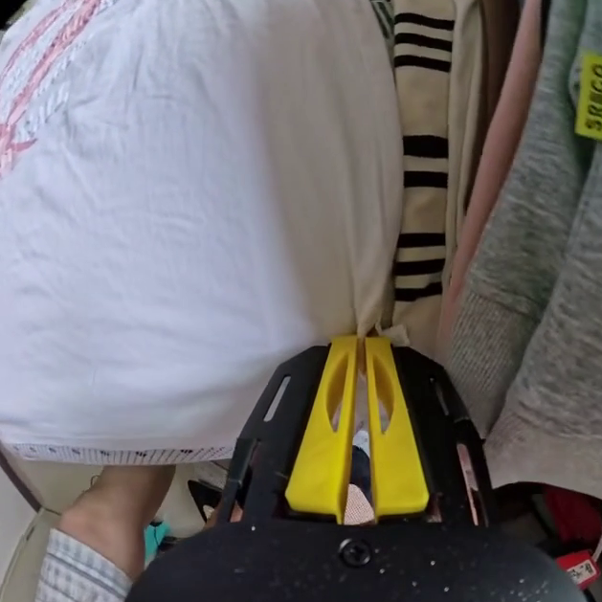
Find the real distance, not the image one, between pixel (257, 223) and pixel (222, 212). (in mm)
20
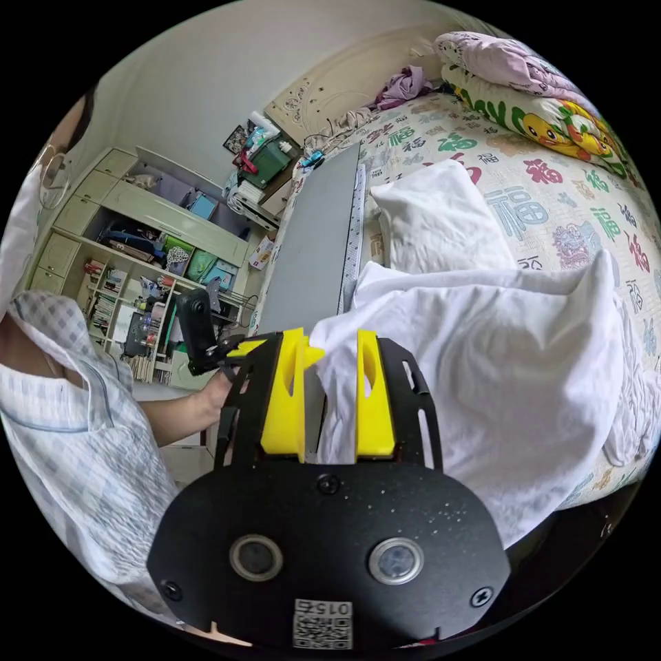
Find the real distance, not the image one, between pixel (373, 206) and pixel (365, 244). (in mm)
166
